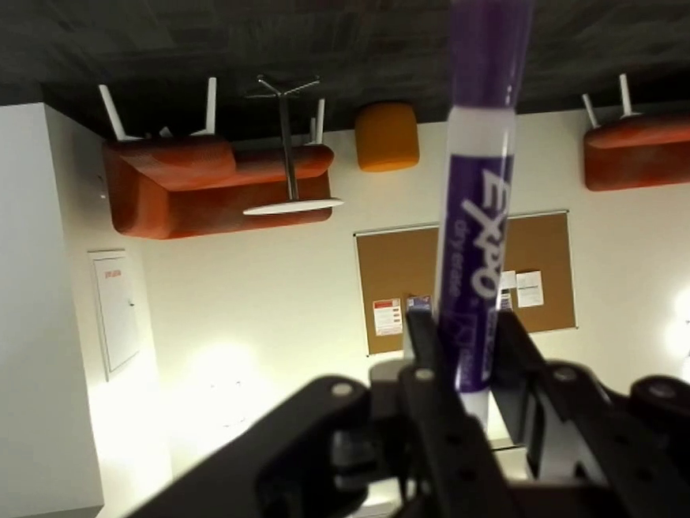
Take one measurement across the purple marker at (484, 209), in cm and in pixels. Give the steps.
Actual size ≈ 1.5 cm
Edge pixels: (443, 205), (508, 212)
Size in pixels = √((508 − 443)² + (212 − 205)²) = 65 px
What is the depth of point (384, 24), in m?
2.70
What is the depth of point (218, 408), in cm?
468.7
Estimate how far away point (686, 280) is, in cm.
494.4
